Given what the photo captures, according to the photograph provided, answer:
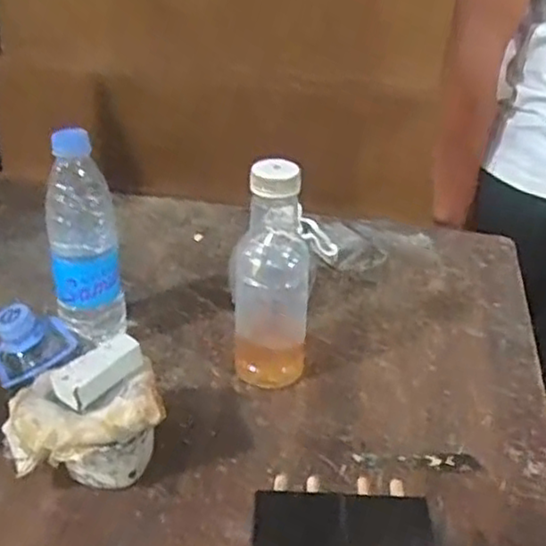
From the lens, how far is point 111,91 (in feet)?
6.440

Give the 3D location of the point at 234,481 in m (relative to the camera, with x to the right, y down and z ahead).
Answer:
(-0.030, 0.164, 0.554)

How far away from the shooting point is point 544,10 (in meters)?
0.928

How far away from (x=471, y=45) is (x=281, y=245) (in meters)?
0.645

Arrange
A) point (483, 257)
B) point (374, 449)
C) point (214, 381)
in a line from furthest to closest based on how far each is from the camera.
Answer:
point (483, 257) > point (214, 381) > point (374, 449)

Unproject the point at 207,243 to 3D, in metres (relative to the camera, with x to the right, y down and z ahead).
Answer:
(-0.081, -0.037, 0.868)

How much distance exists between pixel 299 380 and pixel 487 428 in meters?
0.172

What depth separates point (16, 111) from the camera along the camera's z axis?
2.011 meters

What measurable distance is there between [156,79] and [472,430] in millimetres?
1563

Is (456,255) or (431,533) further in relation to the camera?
(456,255)

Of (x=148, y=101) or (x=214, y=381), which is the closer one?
(x=214, y=381)

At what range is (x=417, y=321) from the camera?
74.1 centimetres

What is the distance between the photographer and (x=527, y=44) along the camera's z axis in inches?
37.36

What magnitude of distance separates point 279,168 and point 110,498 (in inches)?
11.39

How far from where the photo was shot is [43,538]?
1.669 ft

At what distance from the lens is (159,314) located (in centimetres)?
74.6

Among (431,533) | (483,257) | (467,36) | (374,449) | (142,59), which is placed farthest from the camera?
(142,59)

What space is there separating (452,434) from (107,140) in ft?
5.443

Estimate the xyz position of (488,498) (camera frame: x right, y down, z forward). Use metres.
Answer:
(0.168, 0.176, 0.552)

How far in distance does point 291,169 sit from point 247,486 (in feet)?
0.833

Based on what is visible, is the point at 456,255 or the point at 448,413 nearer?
the point at 448,413

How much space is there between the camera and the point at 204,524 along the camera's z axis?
1.712 feet

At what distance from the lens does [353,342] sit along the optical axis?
710mm
